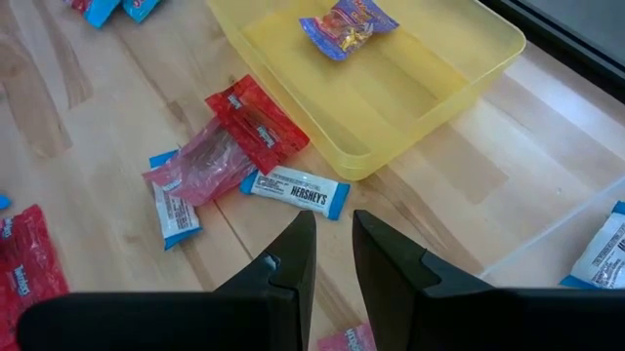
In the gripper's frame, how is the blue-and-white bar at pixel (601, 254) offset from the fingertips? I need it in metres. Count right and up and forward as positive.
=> [0.196, -0.078, 0.096]
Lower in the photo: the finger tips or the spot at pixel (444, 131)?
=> The finger tips
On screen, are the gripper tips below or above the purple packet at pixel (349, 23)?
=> Below
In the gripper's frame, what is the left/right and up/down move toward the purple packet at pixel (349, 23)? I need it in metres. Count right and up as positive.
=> [0.029, 0.087]
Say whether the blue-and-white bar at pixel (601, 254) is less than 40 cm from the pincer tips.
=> Yes
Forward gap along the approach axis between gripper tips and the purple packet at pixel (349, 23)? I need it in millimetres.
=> 280
